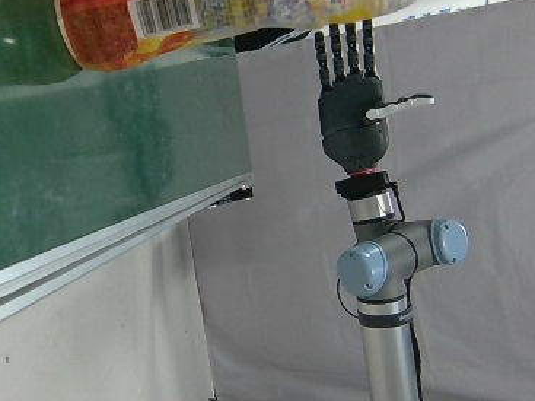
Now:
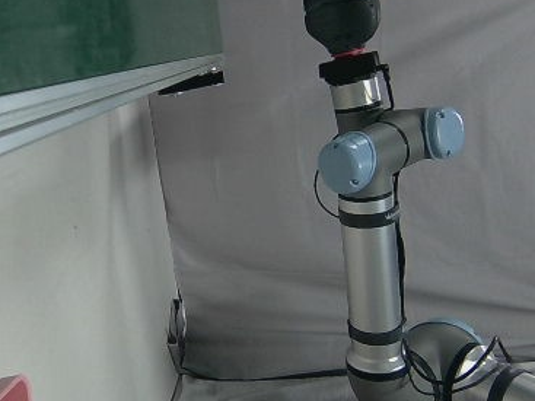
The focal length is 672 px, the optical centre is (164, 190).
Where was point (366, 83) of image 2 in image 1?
[379, 198]
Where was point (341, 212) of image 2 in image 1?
[359, 313]
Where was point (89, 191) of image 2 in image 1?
[134, 294]
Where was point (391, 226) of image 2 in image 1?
[405, 326]
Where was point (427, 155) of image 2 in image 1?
[436, 262]
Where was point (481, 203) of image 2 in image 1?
[500, 307]
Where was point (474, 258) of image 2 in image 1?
[497, 360]
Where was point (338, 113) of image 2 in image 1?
[356, 224]
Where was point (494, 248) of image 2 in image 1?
[516, 350]
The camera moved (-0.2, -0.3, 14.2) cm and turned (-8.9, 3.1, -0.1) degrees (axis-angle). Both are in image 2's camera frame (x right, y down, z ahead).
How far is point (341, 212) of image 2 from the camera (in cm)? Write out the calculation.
Same point in image 1: (359, 313)
Lens distortion: small
Corrected for the turn = (359, 313) rotated by (8.9, -3.1, 0.1) degrees = (317, 207)
Shift in x = 317 - 341 = -24 px
Pixels from centre = 317 - 164 = 153 px
Depth = (focal length · move right - pixels from centre · move ahead) / shift = (672 · (-0.2) - 153 · 14.2) / (-24) = (-134.4 - 2172.6) / (-24) = -2307 / (-24) = 96.1 cm
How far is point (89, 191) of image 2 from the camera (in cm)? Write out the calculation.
Same point in image 1: (134, 294)
Lens distortion: small
Corrected for the turn = (134, 294) rotated by (8.9, -3.1, 0.1) degrees = (98, 189)
Shift in x = 98 - 89 = 9 px, too small to triangulate
Depth by eye ≈ 97.8 cm
